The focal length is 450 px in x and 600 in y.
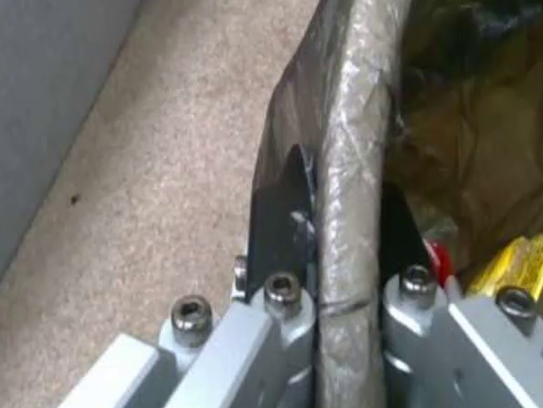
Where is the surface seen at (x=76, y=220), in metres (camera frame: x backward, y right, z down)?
(-0.477, -0.210, 0.014)

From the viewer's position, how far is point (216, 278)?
1.436 feet

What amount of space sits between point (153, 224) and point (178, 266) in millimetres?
51

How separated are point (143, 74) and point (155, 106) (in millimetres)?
51

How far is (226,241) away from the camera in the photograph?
45.7 cm

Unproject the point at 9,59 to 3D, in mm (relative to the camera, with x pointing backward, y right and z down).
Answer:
(-408, -247, -102)

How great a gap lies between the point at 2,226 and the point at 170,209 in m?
0.166

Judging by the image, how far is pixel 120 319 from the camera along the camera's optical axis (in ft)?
1.387

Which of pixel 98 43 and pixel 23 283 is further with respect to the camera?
pixel 98 43

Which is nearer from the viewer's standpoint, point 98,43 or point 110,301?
point 110,301

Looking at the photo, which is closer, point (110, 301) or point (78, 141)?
point (110, 301)

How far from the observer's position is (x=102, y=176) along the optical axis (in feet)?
1.651

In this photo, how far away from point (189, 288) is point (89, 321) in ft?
0.320

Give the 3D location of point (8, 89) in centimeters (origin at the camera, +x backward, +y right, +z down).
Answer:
(-41.4, -25.1, -8.2)

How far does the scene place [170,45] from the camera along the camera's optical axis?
600mm

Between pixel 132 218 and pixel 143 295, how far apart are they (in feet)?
0.242

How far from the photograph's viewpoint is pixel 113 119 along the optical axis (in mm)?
543

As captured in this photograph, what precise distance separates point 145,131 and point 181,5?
18.6cm

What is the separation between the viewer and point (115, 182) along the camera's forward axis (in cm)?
49.8

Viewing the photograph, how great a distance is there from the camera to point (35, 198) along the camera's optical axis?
47.5 cm

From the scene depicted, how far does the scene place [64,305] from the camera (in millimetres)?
431
